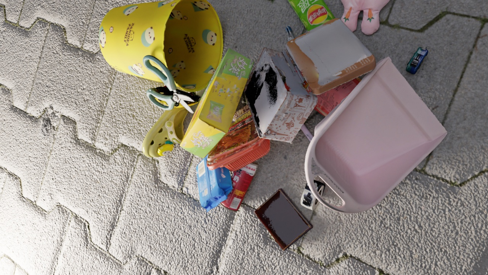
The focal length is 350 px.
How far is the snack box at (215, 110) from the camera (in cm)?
80.6
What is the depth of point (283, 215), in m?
0.850
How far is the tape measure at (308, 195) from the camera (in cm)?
80.9
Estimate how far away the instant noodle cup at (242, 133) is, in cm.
85.0
